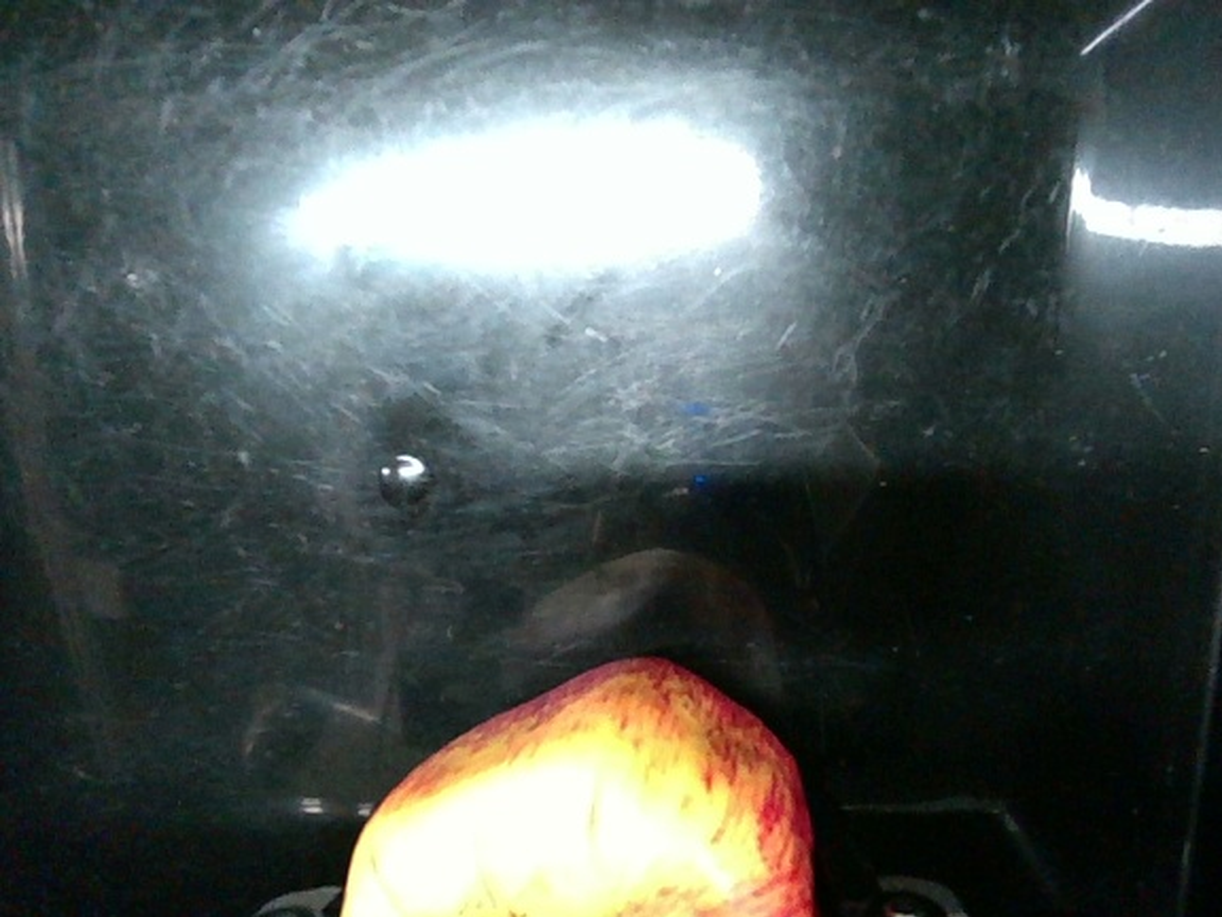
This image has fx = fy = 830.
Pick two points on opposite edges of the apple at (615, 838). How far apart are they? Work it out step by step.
Real size ≈ 6.5 cm
Endpoints: (359, 838), (813, 838)
Apparent size = 813 - 359 = 454 px
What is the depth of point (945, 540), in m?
0.147
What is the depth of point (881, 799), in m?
0.156
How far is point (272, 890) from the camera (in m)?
0.164
